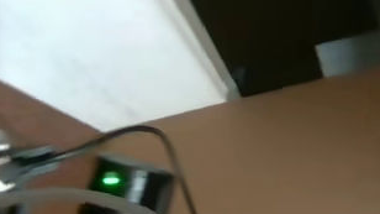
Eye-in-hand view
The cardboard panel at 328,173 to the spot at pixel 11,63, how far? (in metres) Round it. ~0.69m
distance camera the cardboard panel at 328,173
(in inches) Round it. Somewhere near 35in.
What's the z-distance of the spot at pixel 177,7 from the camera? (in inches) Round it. Estimated at 26in.
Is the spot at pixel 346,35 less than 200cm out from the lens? yes
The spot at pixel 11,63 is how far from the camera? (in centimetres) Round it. The spot at pixel 11,63 sits about 72cm away.
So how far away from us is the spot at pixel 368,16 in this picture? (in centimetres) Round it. Depth: 100cm.
